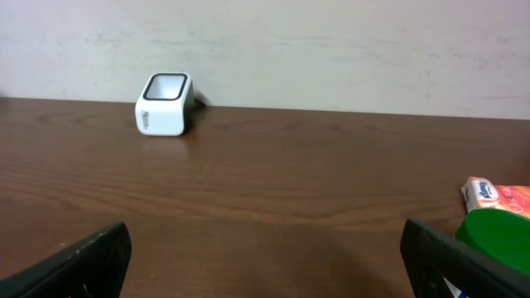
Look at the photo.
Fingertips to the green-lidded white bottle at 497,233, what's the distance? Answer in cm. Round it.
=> 22 centimetres
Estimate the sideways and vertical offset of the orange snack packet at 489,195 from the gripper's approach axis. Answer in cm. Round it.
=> right 27 centimetres / down 11 centimetres
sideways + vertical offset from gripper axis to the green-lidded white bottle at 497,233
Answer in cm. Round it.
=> right 18 centimetres / down 8 centimetres
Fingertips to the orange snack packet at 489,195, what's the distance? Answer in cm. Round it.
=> 35 centimetres
